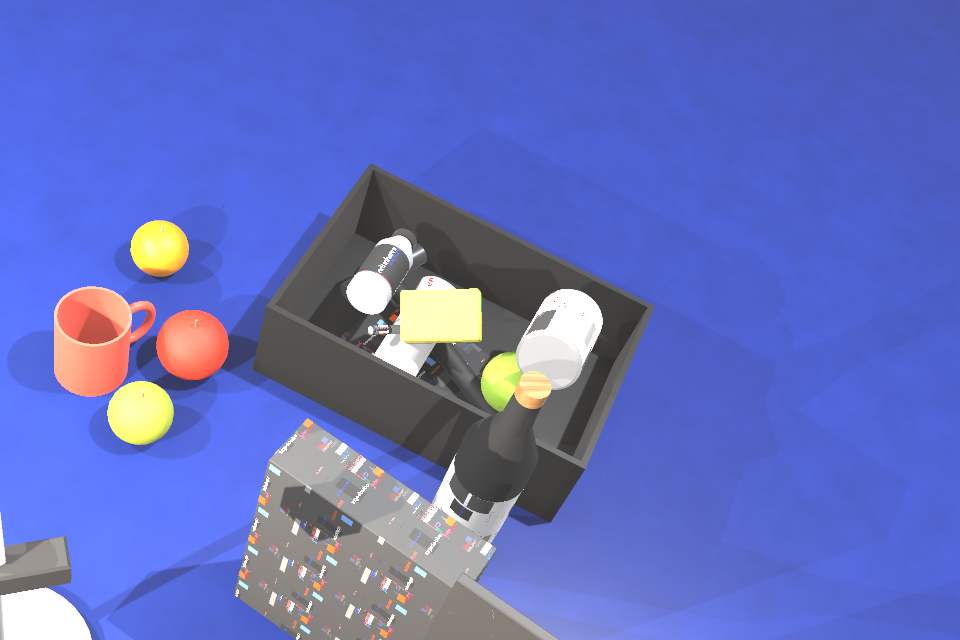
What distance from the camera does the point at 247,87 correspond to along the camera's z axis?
1694 millimetres

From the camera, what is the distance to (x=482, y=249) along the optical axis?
1519mm

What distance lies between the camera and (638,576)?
1396 millimetres

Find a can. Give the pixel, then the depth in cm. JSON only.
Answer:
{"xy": [560, 337], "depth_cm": 133.3}

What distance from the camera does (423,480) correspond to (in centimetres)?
139.7

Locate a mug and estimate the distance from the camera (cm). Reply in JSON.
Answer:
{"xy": [95, 326], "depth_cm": 137.2}

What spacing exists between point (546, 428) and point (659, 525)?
17.2 centimetres

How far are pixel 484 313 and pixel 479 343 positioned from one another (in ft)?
0.159

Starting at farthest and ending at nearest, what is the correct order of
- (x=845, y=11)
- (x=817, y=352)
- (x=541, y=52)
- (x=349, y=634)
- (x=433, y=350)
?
(x=845, y=11)
(x=541, y=52)
(x=817, y=352)
(x=433, y=350)
(x=349, y=634)

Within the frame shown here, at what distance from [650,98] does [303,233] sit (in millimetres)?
634

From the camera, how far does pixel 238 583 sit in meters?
1.235

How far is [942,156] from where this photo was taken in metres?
2.018

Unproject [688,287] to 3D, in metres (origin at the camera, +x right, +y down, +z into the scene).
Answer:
(0.281, -0.044, 1.688)

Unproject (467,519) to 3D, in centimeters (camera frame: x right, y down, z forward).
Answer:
(-1.3, 20.0, 125.7)

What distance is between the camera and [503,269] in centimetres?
152.9

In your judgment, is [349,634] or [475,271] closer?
[349,634]

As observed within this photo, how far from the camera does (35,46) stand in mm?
1636

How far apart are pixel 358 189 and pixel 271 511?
48.7cm

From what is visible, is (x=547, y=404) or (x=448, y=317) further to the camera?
(x=547, y=404)
